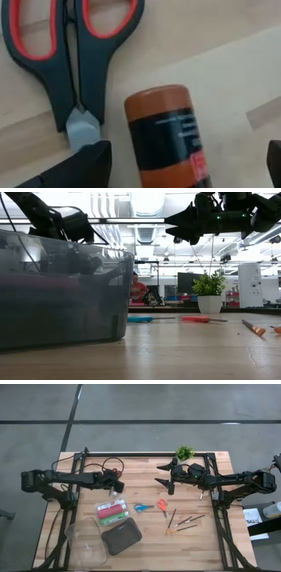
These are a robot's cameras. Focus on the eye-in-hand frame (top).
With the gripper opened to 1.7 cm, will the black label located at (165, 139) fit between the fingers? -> nope
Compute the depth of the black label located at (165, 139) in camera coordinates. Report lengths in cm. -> 12.3 cm
